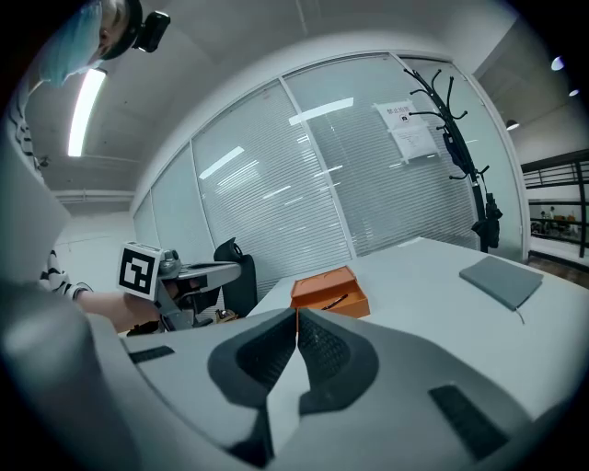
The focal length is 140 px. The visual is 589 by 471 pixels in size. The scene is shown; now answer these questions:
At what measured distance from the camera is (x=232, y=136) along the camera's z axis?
0.99 meters

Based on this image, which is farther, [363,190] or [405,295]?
[363,190]

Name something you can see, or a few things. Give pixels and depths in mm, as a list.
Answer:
- box (330, 292): 512 mm

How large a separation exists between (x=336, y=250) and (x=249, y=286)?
24.57 inches

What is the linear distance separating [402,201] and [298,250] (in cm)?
77.3

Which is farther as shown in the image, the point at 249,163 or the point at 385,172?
the point at 249,163

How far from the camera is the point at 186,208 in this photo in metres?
1.22

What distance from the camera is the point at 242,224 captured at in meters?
1.06

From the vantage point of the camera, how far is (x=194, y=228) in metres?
1.21

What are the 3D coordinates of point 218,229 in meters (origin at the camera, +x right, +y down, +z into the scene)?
(-0.683, -0.065, 1.135)

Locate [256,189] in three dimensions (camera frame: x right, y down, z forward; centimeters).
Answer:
(-29.7, -35.3, 99.4)

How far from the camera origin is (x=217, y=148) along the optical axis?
103.9 centimetres

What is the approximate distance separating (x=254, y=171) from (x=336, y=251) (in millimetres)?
839

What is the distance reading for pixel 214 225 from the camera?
114.2cm

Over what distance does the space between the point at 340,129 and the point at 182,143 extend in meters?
1.68

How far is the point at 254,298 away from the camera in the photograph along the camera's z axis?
852mm

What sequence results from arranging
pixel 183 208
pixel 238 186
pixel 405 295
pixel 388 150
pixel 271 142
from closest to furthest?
pixel 405 295, pixel 388 150, pixel 271 142, pixel 238 186, pixel 183 208

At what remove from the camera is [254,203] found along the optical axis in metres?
1.01
